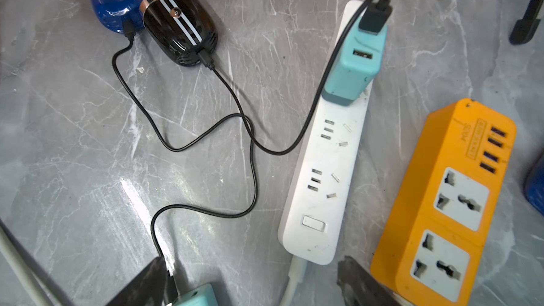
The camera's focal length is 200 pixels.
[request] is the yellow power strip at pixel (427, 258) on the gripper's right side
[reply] yes
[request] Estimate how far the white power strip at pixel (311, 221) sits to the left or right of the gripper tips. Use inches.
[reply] That's 1.7 in to the right.
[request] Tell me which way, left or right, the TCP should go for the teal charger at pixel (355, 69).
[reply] Looks like right.
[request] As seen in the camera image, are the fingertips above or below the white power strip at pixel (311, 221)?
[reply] The fingertips appear below the white power strip at pixel (311, 221) in the camera image.
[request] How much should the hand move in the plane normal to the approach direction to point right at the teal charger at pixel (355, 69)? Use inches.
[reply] Aligning the claw with the teal charger at pixel (355, 69) in the gripper's frame takes 2.5 in to the right and 2.9 in up.
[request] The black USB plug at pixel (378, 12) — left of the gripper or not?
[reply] no
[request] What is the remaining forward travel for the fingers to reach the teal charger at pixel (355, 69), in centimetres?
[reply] 7.6 cm.
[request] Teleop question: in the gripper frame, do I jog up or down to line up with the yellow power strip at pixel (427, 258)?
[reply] In the gripper frame, the vertical direction toward the yellow power strip at pixel (427, 258) is down.
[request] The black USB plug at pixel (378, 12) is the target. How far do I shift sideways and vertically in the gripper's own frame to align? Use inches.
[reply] The alignment correction needed for the black USB plug at pixel (378, 12) in gripper coordinates is 2.9 in to the right and 4.0 in up.
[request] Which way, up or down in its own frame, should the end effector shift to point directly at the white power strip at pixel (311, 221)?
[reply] For pointing at the white power strip at pixel (311, 221), the required vertical shift in gripper coordinates is down.
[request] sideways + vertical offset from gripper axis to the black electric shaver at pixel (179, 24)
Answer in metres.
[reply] You'd move 0.068 m to the left and 0.101 m up.
